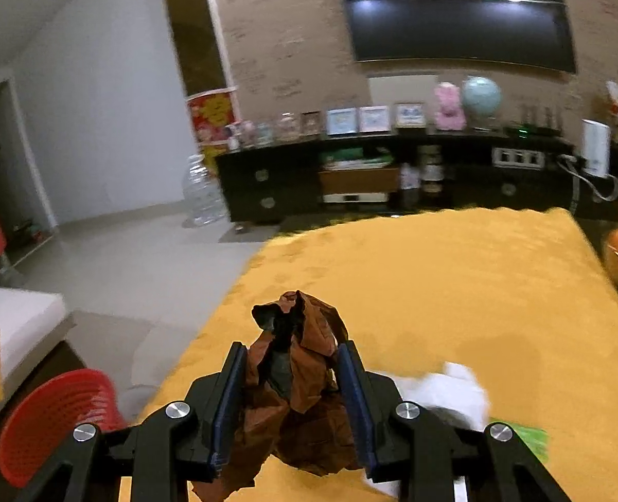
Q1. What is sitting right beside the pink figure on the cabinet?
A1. a globe

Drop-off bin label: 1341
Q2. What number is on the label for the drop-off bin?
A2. 1341

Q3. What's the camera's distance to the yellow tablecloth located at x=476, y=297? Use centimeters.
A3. 36.6 cm.

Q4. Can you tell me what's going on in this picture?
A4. A black two-fingered gripper holds a crumpled brown wrapper over a table with a yellow cloth, in a living room with a dark cabinet and a wall-mounted screen behind.

